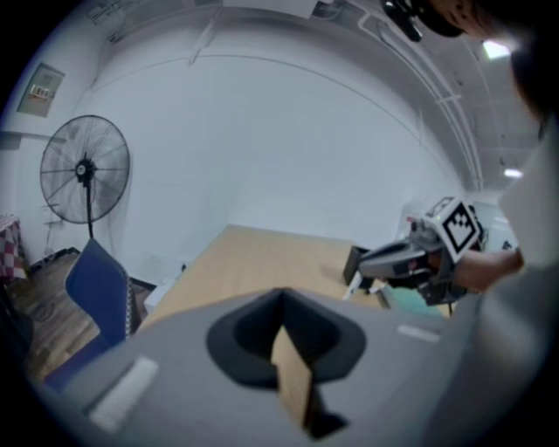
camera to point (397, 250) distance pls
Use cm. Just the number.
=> 17.9
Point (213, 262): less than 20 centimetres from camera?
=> no
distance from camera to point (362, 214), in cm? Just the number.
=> 103.4
